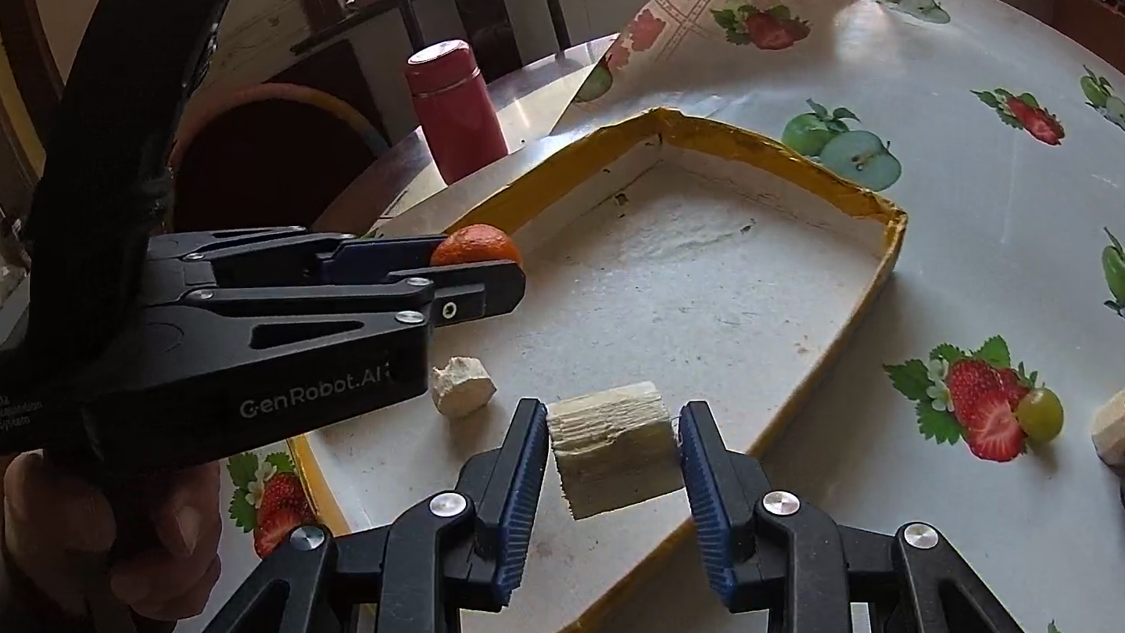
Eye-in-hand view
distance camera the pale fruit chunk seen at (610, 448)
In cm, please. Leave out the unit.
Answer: 11.0
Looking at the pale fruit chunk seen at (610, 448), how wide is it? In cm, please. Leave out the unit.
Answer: 2.9
